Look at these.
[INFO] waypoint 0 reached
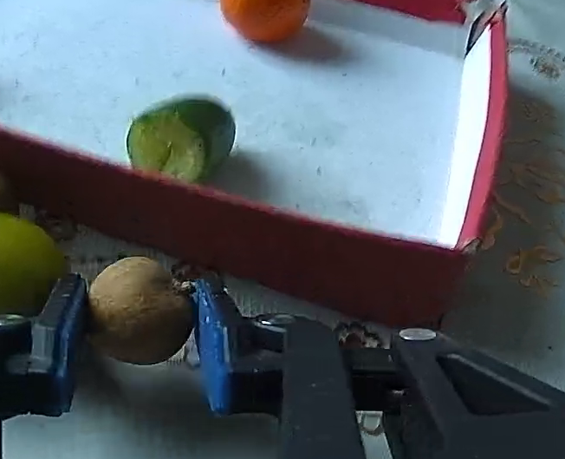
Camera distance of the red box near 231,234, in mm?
Looks like 182 millimetres.
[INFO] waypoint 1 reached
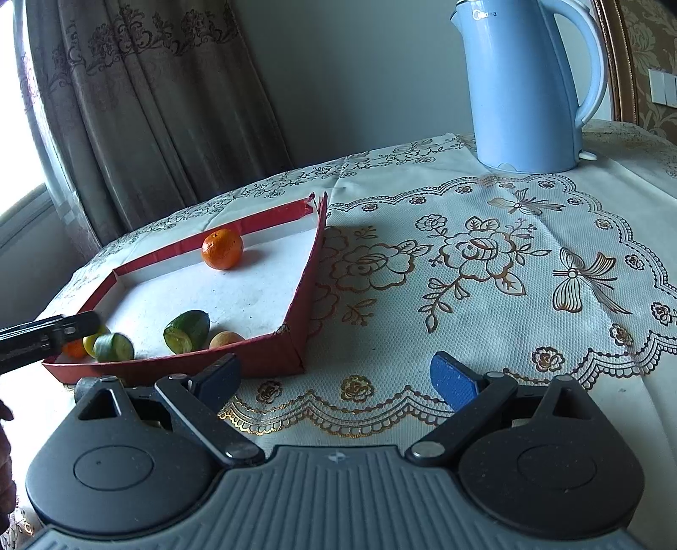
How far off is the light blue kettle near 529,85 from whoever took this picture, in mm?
Approximately 252 millimetres.
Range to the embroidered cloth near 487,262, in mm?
I'd estimate 208 millimetres.
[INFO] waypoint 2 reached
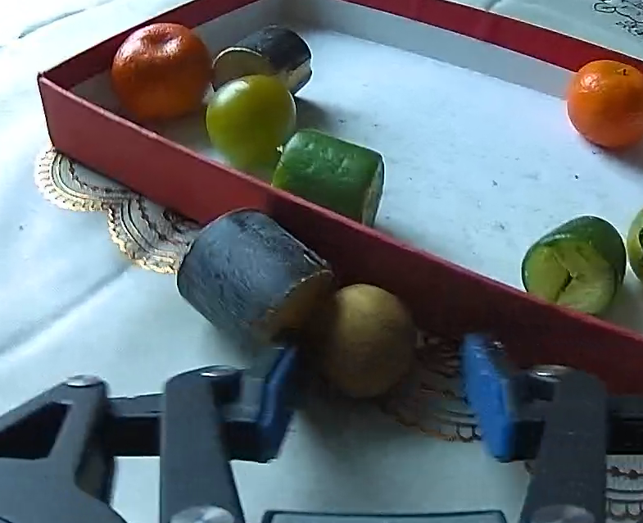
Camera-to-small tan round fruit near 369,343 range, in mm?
Estimated at 152 millimetres.
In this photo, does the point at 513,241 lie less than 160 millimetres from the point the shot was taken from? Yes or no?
no
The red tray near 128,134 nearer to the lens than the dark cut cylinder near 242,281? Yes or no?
no
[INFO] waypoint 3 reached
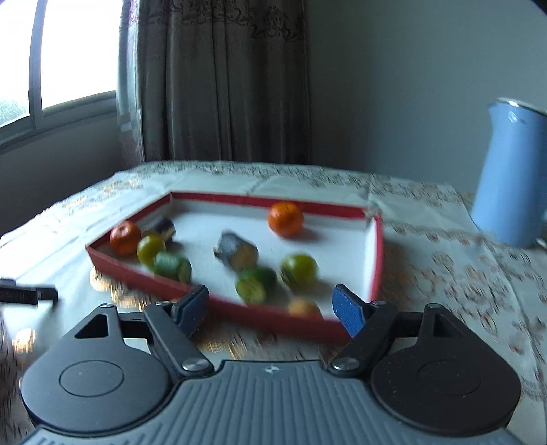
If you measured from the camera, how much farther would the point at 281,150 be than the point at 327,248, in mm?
Around 935 millimetres, I think.
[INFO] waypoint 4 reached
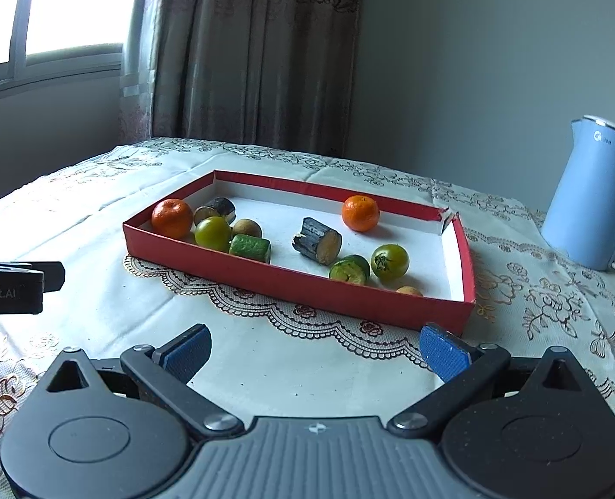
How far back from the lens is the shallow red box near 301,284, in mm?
Estimated at 234 millimetres.
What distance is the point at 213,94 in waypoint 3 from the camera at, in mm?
The point at 213,94 in waypoint 3 sits about 849 millimetres away.
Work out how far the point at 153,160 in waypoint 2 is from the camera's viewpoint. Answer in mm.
Roughly 201 millimetres from the viewpoint.
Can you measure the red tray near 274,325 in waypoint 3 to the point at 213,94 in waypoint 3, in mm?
Somewhere around 909 millimetres.
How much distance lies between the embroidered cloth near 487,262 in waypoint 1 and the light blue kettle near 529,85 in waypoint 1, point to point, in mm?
235 millimetres
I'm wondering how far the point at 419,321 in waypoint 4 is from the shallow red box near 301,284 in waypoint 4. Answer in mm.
Best guess: 92 millimetres.
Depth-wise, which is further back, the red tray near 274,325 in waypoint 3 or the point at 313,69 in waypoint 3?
I'd go with the point at 313,69 in waypoint 3.
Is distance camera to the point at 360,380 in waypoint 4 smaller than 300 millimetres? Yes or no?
yes
